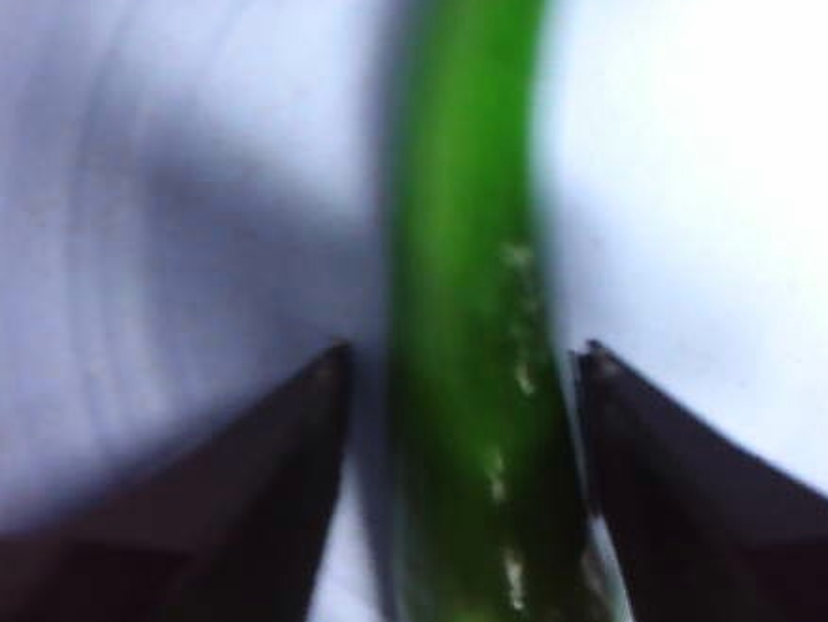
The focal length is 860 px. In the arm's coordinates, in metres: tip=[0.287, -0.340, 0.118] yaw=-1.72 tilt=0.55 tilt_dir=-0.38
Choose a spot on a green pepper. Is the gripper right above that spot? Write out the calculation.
Green pepper: at (498, 560)
Spot straight below the gripper: (467, 371)
Error right in the picture ≈ 0.003 m
Error up in the picture ≈ -0.026 m
Picture right, in the arm's axes = (cos(yaw), sin(yaw)) = (cos(-1.72), sin(-1.72)) = (-0.149, -0.989)
Picture up, in the arm's axes = (-sin(yaw), cos(yaw)) = (0.989, -0.149)
Move = error right * picture right + error up * picture up = 0.003 * (-0.149, -0.989) + (-0.026) * (0.989, -0.149) = (-0.026, 0.001) m
Target = tip + move = (0.287, -0.340) + (-0.026, 0.001) = (0.261, -0.339) m
Distance to move = sqrt((-0.026)^2 + 0.001^2) = 0.026 m
Lined up (within 0.02 m)? 0.026 >= 0.02, so no
